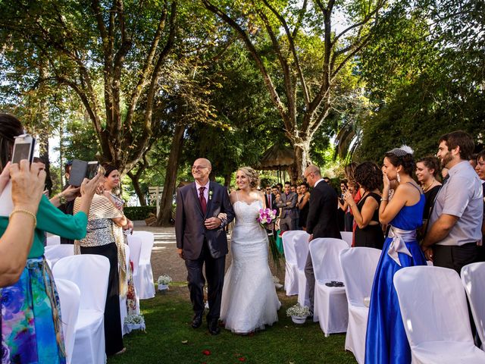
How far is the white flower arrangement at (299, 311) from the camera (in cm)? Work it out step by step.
Edges: (286, 310), (310, 311)
Physical span ≈ 31.4 cm
Span in pixels = √((310 - 286)² + (311 - 310)²) = 24 px
Focal length ≈ 410 px
Depth = focal length × physical span / span in pixels = 410 × 31.4 / 24 = 536.4 cm
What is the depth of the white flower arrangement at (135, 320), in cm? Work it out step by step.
Edges: (124, 320), (144, 318)
Physical span ≈ 24.7 cm
Span in pixels = √((144 - 124)² + (320 - 318)²) = 20 px
Depth = focal length × physical span / span in pixels = 410 × 24.7 / 20 = 506.4 cm
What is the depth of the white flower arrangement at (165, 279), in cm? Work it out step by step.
Edges: (157, 280), (172, 280)
Physical span ≈ 27.1 cm
Span in pixels = 172 - 157 = 15 px
Depth = focal length × physical span / span in pixels = 410 × 27.1 / 15 = 740.7 cm
